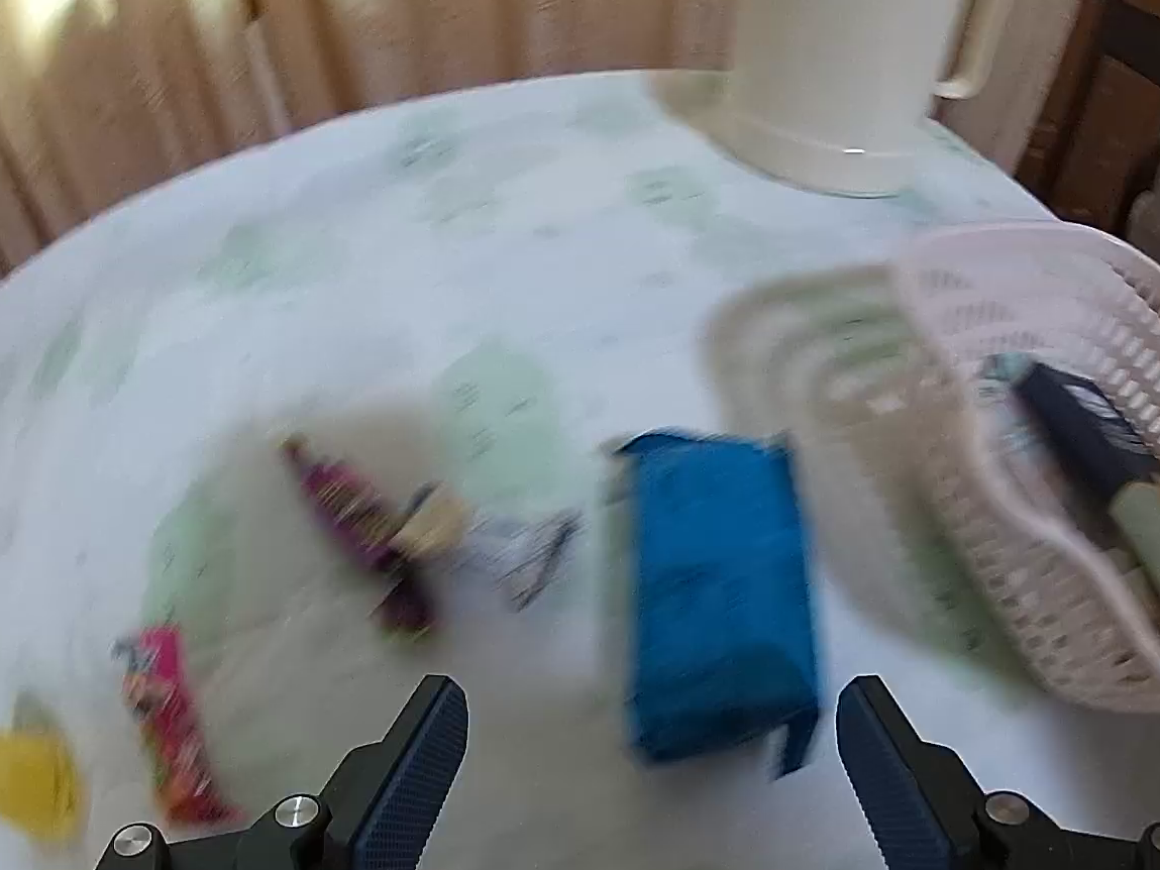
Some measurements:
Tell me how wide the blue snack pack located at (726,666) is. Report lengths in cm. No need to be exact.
About 4 centimetres, judging by the image.

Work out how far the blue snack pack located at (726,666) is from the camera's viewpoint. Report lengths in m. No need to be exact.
Depth: 0.14 metres.

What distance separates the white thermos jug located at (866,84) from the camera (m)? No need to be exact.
Maybe 0.24 metres.

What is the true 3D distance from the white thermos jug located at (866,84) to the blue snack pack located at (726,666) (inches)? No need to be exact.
I get 11 inches.

